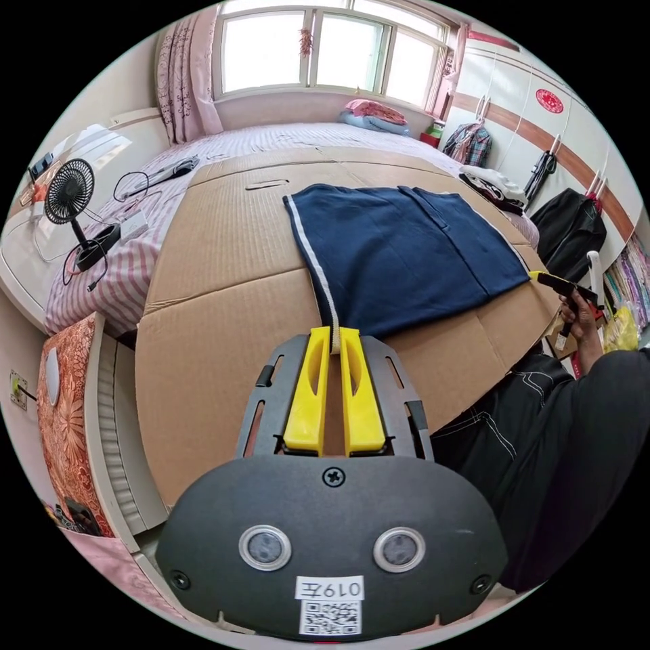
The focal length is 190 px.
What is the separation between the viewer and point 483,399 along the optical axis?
35.0 cm

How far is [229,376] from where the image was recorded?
1.052 feet

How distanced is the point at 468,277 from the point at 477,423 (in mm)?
400

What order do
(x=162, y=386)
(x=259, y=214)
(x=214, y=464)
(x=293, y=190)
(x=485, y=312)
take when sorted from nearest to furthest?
(x=214, y=464) < (x=162, y=386) < (x=485, y=312) < (x=259, y=214) < (x=293, y=190)

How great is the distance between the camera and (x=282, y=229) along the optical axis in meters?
0.52

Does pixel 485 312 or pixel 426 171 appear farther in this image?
pixel 426 171

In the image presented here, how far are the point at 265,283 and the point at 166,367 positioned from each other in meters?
0.29

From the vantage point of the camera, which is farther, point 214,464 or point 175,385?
point 175,385

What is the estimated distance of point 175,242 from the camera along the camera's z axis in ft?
1.58

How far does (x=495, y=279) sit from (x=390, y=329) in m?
0.47

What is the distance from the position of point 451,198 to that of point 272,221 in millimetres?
860

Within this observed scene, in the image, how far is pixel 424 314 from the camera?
0.39 m

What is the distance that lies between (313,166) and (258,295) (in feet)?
2.98

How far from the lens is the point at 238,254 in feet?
1.50

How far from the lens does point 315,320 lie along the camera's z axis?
15.11 inches

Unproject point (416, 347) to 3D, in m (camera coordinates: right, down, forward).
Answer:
(0.183, 0.038, 0.379)

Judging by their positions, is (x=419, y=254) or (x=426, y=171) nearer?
(x=419, y=254)

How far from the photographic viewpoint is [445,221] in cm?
57.1

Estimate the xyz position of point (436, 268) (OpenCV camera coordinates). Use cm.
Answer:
(29.1, -16.7, 45.8)

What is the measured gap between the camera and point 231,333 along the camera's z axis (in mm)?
358

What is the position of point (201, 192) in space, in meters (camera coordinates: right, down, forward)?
(-0.625, -0.666, 0.653)

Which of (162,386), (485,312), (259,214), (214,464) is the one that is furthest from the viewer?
(259,214)

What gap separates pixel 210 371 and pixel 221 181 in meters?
0.98
